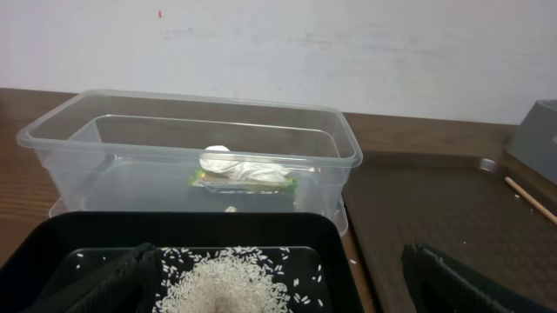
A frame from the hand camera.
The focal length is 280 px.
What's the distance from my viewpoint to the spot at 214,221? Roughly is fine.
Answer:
27 centimetres
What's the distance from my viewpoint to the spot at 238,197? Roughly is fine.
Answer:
28 centimetres
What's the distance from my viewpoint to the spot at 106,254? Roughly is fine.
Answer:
26 centimetres
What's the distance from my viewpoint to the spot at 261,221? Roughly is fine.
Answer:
28 centimetres
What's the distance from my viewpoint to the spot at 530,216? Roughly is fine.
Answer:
37 centimetres
